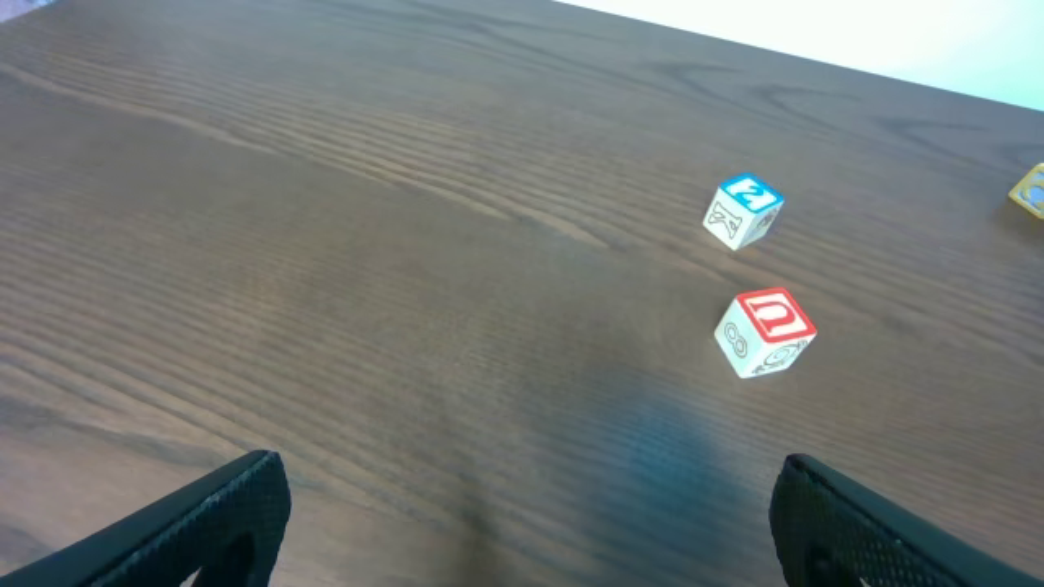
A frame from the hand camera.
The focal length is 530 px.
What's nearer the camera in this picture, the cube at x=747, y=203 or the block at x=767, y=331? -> The block, I think.
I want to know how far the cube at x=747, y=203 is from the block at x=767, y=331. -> About 95mm.
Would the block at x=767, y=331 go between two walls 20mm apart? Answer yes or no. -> no
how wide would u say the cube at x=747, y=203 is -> I'd estimate 40mm.
